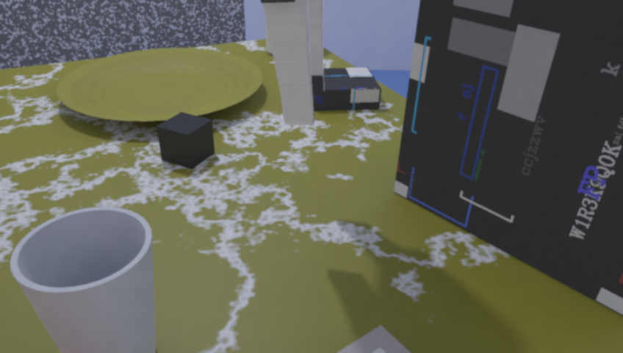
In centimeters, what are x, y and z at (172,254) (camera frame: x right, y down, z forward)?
(-10.6, 5.9, 37.3)

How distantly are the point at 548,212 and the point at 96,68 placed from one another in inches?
22.57

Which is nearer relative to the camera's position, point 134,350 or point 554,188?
point 134,350

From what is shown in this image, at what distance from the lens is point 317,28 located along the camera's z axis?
37.4 cm

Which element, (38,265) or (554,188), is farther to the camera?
(554,188)

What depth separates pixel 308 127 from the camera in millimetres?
560

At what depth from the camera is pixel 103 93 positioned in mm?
613

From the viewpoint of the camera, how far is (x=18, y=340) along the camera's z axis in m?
0.302

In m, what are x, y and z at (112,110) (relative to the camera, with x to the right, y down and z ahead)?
(-0.230, -0.076, 0.566)

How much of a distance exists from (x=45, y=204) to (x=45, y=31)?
720 millimetres

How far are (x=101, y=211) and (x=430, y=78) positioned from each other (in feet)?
0.825

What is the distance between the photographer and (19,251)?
0.797 feet

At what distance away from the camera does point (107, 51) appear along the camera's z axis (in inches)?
41.82

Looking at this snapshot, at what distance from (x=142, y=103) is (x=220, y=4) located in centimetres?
60.8

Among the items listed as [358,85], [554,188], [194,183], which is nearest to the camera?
[554,188]

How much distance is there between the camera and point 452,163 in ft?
1.281

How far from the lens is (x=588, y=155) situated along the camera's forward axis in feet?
1.019

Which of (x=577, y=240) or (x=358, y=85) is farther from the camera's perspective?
(x=358, y=85)

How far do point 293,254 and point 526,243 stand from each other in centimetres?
17.4

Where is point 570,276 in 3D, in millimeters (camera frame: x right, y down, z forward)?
(184, 71, 349)

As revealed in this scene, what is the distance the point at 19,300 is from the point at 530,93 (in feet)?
1.205

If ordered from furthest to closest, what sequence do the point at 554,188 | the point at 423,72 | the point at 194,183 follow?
the point at 194,183 → the point at 423,72 → the point at 554,188

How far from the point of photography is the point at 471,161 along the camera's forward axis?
0.377m
